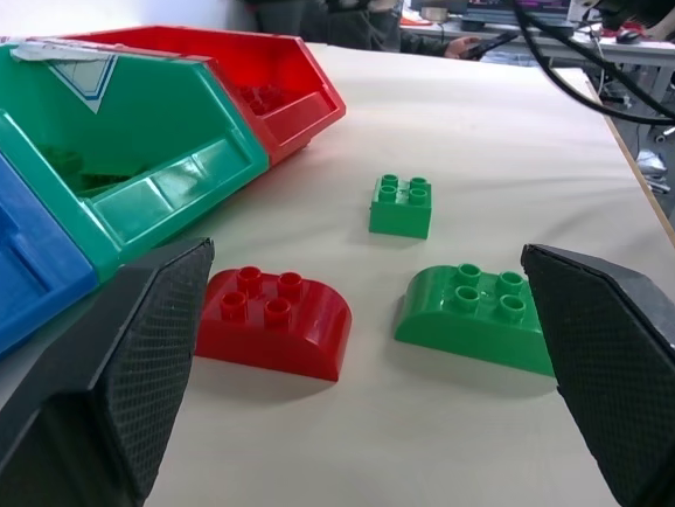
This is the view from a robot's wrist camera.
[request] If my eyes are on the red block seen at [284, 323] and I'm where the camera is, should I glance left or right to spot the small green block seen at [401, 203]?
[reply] right
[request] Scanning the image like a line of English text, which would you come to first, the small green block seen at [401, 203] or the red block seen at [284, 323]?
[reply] the red block
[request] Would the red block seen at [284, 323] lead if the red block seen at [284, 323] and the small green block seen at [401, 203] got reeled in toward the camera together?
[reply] yes
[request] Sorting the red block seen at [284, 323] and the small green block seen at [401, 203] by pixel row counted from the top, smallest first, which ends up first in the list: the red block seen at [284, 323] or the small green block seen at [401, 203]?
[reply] the small green block
